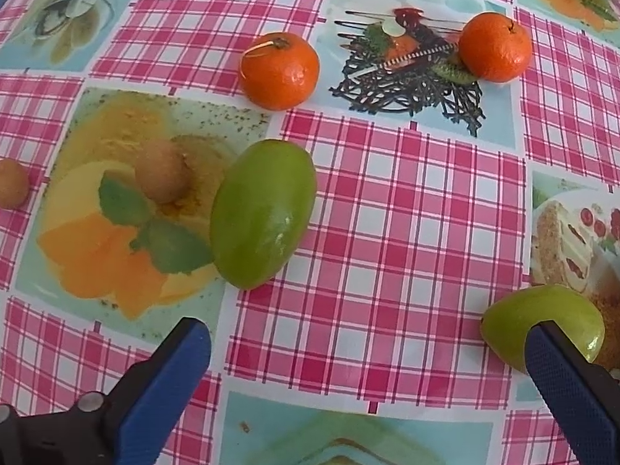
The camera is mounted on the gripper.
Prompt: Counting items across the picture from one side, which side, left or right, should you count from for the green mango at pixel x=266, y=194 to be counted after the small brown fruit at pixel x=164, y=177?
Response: left

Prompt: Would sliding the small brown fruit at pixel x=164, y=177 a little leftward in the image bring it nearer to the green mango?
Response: no

